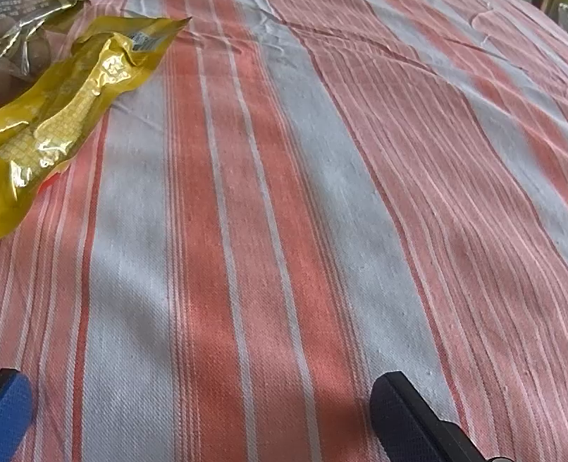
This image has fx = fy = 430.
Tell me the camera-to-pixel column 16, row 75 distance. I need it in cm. 16.1
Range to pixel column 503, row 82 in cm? 26.1
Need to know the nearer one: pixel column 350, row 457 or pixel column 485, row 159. pixel column 350, row 457
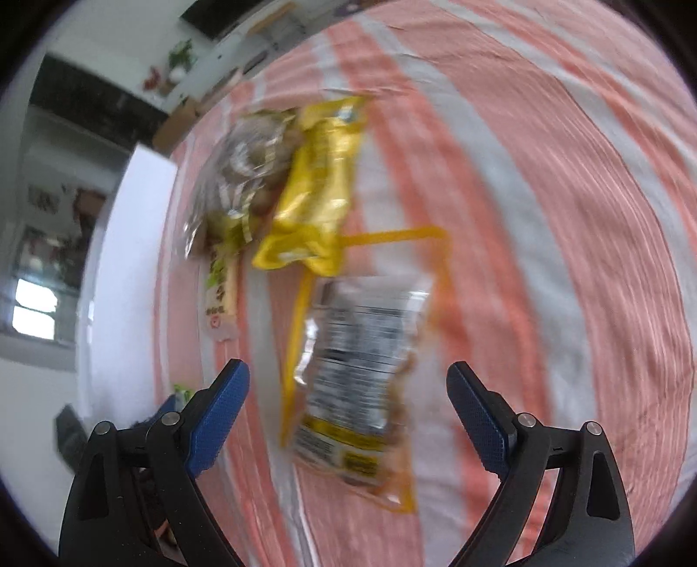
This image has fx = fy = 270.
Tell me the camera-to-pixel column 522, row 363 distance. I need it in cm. 9.7
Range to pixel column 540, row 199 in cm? 10.4
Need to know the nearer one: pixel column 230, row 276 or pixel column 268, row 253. pixel column 268, row 253
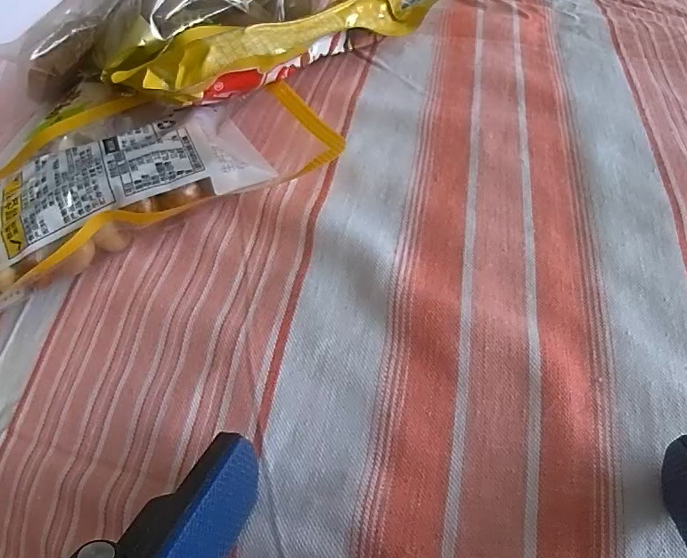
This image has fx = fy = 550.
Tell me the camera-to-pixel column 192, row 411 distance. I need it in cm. 12.9
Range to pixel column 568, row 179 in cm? 15.5
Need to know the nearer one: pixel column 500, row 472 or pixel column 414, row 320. pixel column 500, row 472
